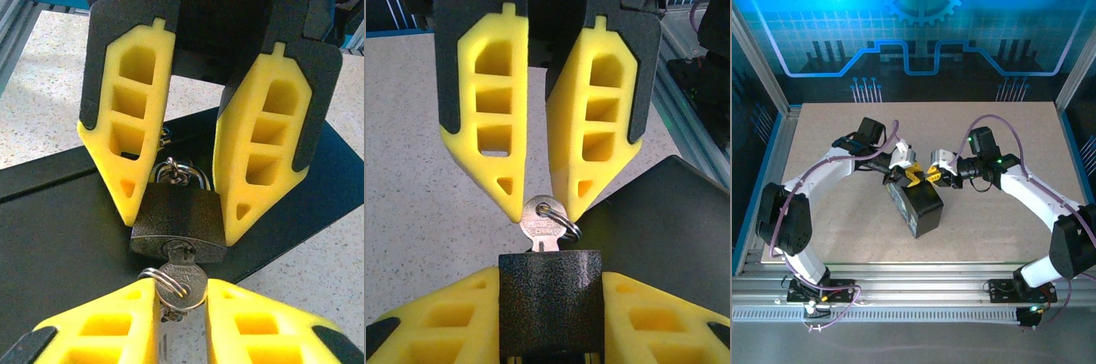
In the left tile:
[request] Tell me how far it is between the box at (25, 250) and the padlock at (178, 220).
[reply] About 6.2 cm.
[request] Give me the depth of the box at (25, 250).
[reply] About 11.3 cm.
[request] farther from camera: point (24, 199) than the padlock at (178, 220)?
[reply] Yes.
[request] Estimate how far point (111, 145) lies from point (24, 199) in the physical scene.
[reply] About 5.4 cm.
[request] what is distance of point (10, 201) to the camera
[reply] About 12.2 cm.
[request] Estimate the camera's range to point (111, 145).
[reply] About 9.7 cm.
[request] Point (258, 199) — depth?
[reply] About 9.9 cm.
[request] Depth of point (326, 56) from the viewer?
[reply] About 9.1 cm.
